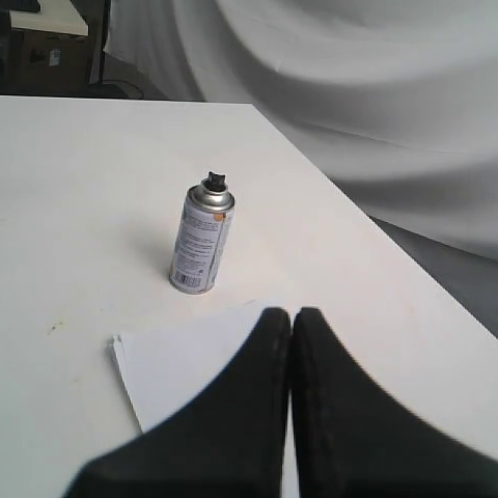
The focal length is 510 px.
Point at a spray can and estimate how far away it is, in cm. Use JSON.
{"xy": [208, 212], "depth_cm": 57.0}
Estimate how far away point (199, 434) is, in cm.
6.5
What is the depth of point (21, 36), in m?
2.145
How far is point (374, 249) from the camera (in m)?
0.838
